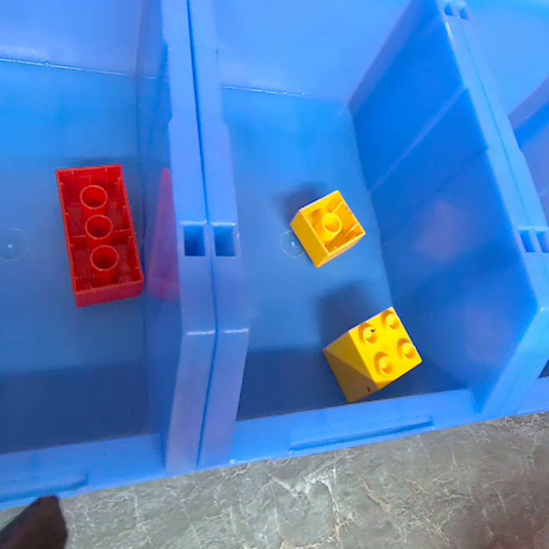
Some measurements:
Check the length of the yellow lego @ (x=372, y=356). (Unit: centimeters) Digits only. 4.6
Need to know how long the red lego @ (x=105, y=266) is before moving on. (Unit: centimeters) Digits only. 6.8
Depth estimate for the yellow lego @ (x=372, y=356), please. (Unit: centimeters) Digits only. 25.9
Straight-line distance, the red lego @ (x=105, y=266) to the yellow lego @ (x=372, y=356) in centimeters? Digits only. 14.3
